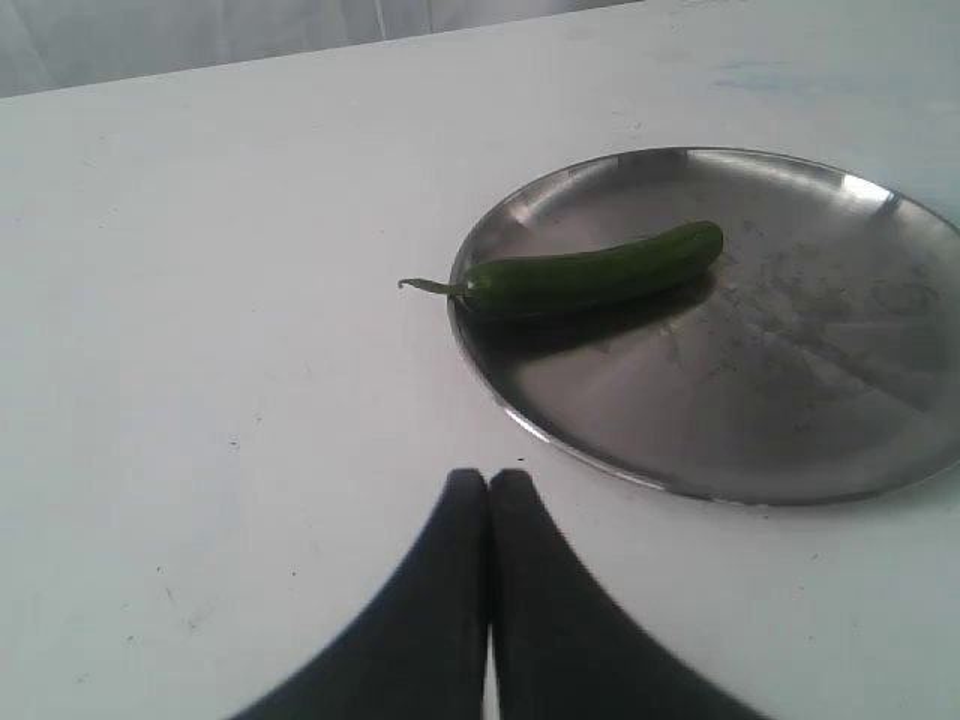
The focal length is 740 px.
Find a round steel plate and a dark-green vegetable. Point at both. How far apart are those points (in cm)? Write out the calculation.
Round steel plate: at (839, 437), depth: about 29.6 cm
Dark-green vegetable: at (593, 270), depth: about 35.5 cm
Offset across the image: about 11.3 cm
Depth offset = 35.5 - 29.6 = 5.9 cm
Distance = sqrt(offset across the image^2 + depth offset^2) = sqrt(11.3^2 + 5.9^2) = 12.7 cm
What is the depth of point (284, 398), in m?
0.334
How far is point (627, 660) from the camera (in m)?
0.068
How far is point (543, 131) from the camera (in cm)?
53.6
